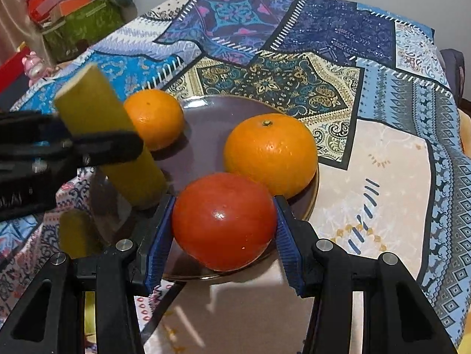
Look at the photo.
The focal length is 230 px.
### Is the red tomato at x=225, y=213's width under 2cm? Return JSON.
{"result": false}

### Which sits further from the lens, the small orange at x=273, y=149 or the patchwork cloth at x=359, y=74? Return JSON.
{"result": "patchwork cloth"}

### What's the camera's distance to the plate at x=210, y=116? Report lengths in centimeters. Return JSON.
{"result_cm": 23.9}

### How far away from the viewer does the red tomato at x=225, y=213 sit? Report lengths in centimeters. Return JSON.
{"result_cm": 8.8}

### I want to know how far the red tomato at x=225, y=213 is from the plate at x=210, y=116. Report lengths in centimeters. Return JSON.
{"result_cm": 16.2}

